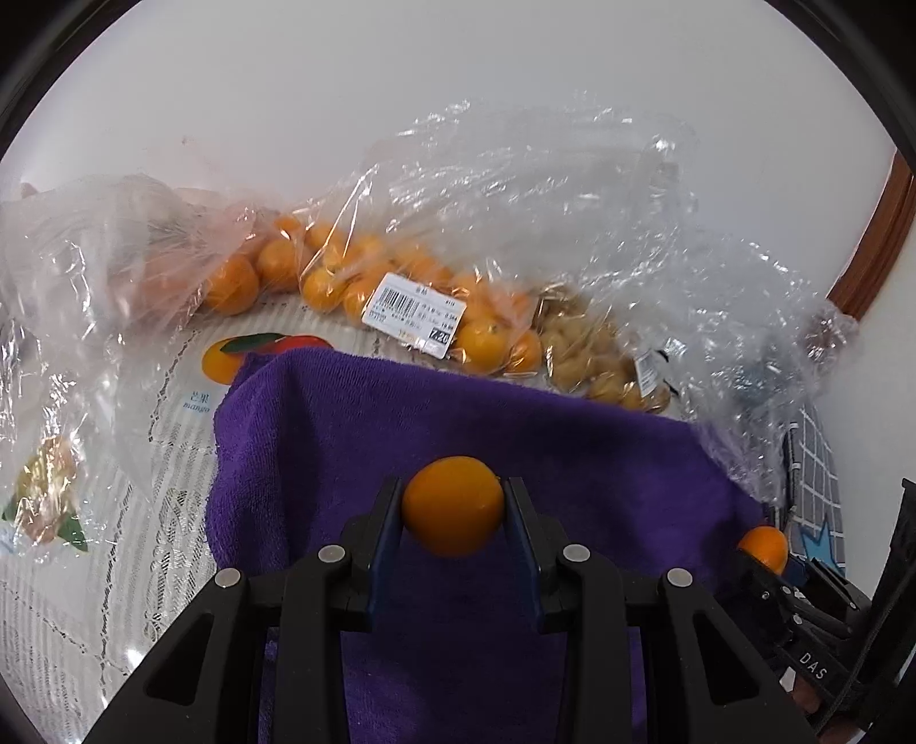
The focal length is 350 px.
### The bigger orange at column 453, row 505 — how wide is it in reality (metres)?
~0.032m

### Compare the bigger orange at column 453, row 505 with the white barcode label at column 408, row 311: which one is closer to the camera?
the bigger orange

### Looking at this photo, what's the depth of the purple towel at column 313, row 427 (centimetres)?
~15.2cm

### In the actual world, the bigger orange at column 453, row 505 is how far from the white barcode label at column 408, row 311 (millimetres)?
~143mm

